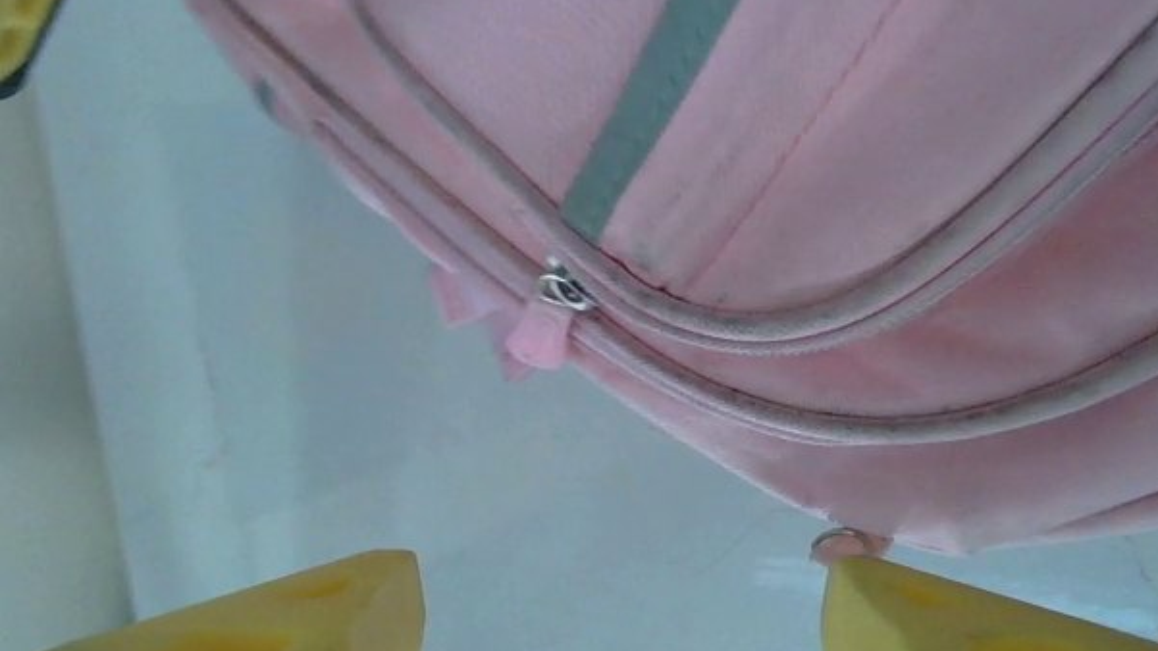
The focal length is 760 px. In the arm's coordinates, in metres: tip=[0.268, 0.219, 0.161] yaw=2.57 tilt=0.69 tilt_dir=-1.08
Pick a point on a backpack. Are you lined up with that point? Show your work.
Backpack: pixel (837, 155)
Spot straight below the gripper: (823, 451)
Offset right in the picture ≈ 0.007 m
Offset up in the picture ≈ 0.056 m
Picture right, in the arm's axes = (cos(yaw), sin(yaw)) = (cos(2.57), sin(2.57)) = (-0.841, 0.541)
Picture up, in the arm's axes = (-sin(yaw), cos(yaw)) = (-0.541, -0.841)
Move = offset right · picture right + offset up · picture up = 0.007 · (-0.841, 0.541) + 0.056 · (-0.541, -0.841) = (-0.036, -0.043) m
Goal = tip + move = (0.268, 0.219) + (-0.036, -0.043) = (0.232, 0.176) m
Distance to move = √((-0.036)² + (-0.043)²) = 0.056 m
Lined up (within 0.02 m)? 0.056 ≥ 0.02, so no
